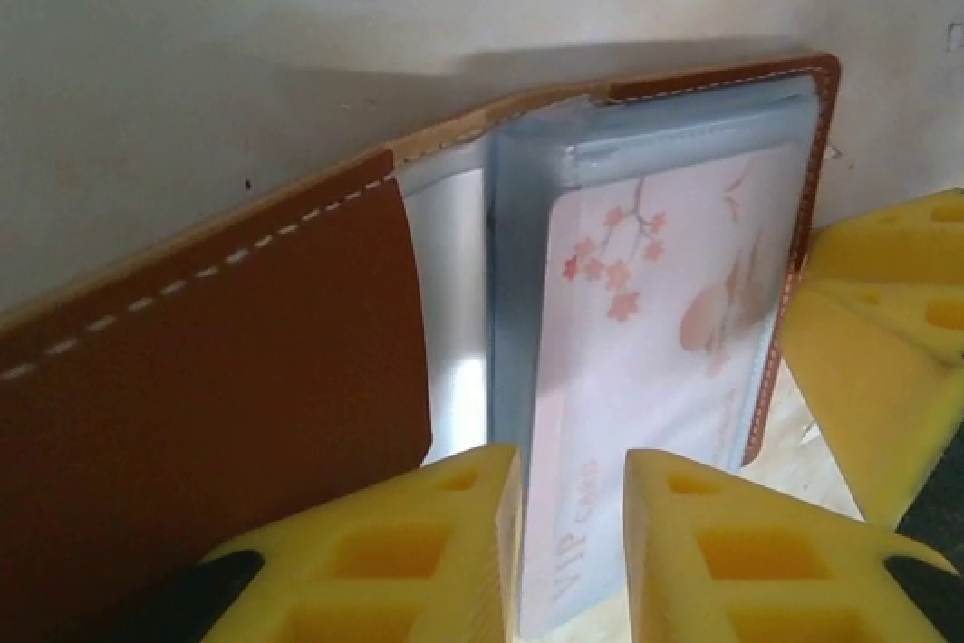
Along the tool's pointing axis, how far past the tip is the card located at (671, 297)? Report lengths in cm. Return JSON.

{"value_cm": 3.0}

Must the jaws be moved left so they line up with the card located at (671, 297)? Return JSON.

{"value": false}

